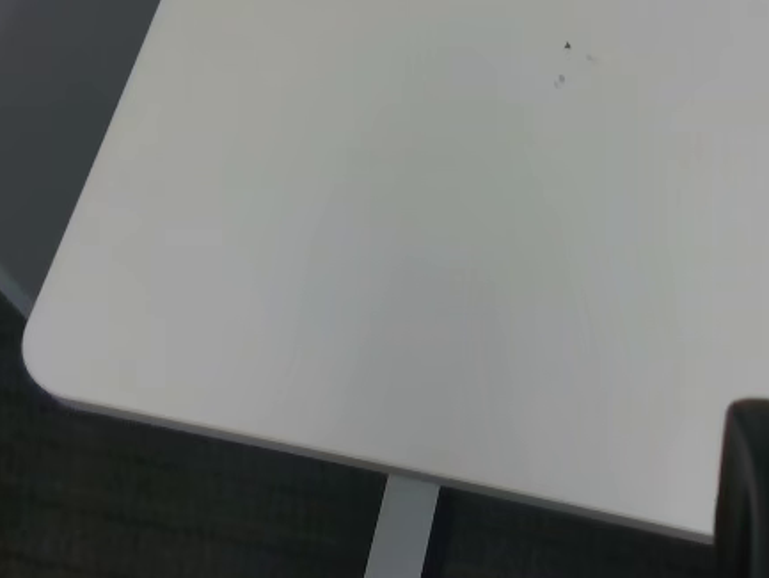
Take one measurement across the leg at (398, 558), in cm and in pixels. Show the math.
Actual size ≈ 6.5 cm
Edge pixels: (370, 553), (420, 563)
Apparent size = √((420 − 370)² + (563 − 553)²) = 51 px
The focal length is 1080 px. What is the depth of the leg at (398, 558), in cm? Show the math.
Depth = focal length × actual size ÷ apparent size = 1080 × 6.5 ÷ 51 = 137.6 cm
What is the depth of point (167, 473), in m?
1.44
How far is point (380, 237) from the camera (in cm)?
52.7
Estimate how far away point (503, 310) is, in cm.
50.9
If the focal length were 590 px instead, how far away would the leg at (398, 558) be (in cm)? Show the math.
Depth = focal length × actual size ÷ apparent size = 590 × 6.5 ÷ 51 = 75.2 cm
